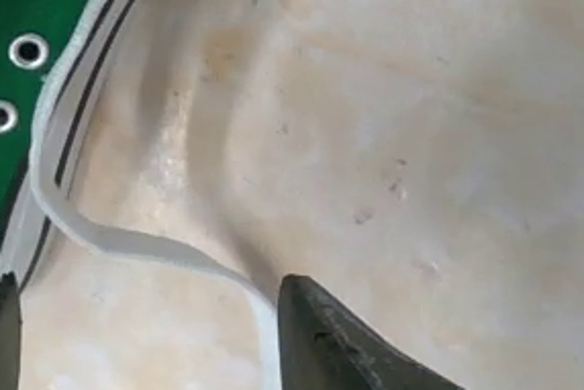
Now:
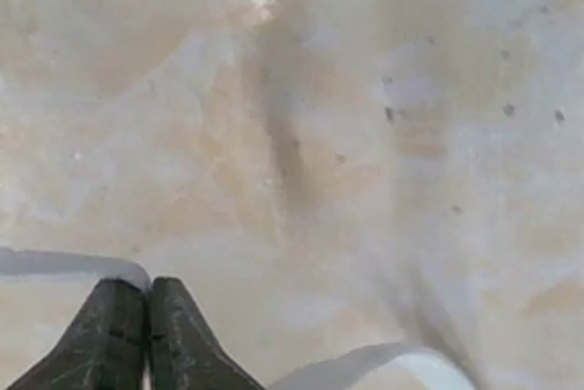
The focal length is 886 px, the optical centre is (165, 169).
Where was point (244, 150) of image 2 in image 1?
out of view
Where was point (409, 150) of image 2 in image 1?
out of view
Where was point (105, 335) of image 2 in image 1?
on the gripper
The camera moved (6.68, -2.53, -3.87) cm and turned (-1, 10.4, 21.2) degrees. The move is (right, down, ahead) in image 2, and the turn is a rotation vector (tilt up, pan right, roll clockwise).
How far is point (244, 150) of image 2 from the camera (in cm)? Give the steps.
In image 1: out of view, so can't triangulate
Depth ≈ 21.1 cm
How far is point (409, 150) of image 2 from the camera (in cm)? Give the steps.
In image 1: out of view, so can't triangulate
Depth ≈ 20.1 cm
